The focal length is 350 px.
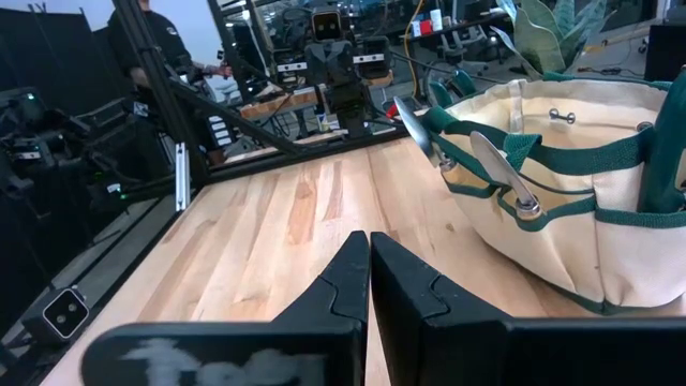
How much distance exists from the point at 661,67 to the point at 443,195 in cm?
356.5

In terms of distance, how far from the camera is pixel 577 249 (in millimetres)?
239

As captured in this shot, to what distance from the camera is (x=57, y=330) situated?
0.38 m

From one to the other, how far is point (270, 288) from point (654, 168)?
13.68 inches

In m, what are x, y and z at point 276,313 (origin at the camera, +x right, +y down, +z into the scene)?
(-0.067, 0.125, 0.356)

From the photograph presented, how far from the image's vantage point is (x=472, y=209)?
322 millimetres

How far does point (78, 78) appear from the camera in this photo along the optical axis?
277.6cm

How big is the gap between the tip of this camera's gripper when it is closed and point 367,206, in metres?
0.40

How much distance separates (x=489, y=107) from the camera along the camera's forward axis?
1.172ft

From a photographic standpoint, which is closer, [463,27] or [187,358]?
[187,358]

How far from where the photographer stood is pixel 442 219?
0.43m

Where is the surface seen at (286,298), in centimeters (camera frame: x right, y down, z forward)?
(-5.8, 11.5, 37.2)

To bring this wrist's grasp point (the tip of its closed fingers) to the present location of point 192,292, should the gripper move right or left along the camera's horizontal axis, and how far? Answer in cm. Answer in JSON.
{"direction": "left", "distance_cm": 19.3}

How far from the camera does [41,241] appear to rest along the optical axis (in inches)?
91.62

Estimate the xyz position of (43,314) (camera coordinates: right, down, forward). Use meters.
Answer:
(-0.320, 0.133, 0.371)

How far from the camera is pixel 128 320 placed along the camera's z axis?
1.325 ft

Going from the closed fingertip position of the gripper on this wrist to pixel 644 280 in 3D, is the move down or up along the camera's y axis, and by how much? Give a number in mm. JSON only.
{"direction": "down", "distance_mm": 40}

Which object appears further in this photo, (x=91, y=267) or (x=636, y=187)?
(x=91, y=267)

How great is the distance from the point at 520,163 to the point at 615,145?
0.05 m

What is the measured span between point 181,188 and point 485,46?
441.2 cm

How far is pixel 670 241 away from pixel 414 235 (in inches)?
9.40

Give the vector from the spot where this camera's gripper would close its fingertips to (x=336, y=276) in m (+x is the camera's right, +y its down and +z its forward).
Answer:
(-0.012, 0.000, -0.034)

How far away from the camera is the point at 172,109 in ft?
2.33

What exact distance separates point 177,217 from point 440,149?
0.53 metres

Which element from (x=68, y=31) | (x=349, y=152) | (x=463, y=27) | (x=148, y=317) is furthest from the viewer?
(x=463, y=27)

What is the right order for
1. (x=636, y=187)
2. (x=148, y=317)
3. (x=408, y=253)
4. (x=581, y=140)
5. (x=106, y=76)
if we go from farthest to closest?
(x=106, y=76) → (x=148, y=317) → (x=581, y=140) → (x=636, y=187) → (x=408, y=253)

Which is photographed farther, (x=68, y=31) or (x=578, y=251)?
(x=68, y=31)
